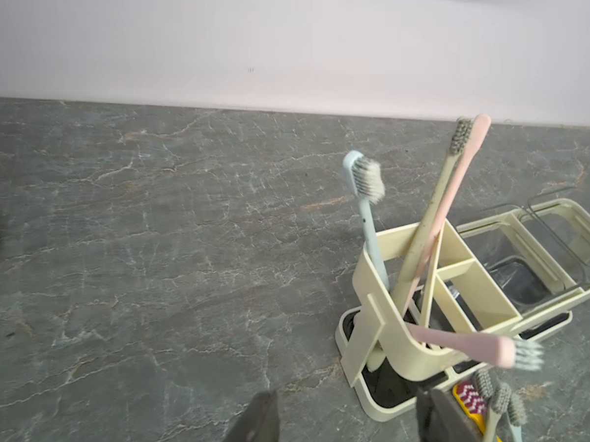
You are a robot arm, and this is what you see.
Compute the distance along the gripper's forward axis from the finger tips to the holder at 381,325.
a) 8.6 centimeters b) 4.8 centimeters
a
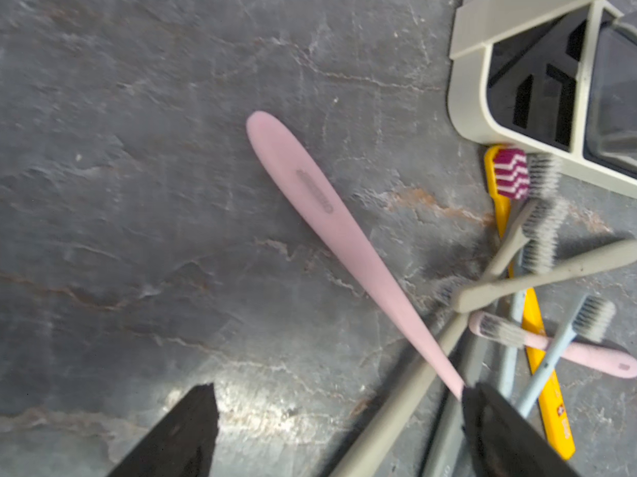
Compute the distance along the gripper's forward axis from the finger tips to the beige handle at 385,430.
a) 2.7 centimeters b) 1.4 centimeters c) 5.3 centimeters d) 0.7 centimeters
a
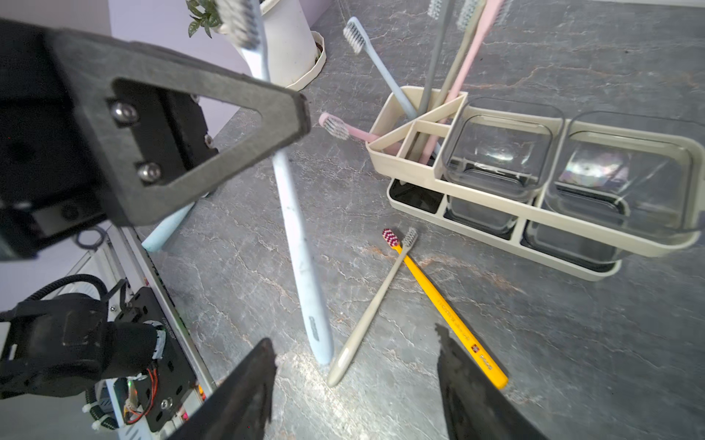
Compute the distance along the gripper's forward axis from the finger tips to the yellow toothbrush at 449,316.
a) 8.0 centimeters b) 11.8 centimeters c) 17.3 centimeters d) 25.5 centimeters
b
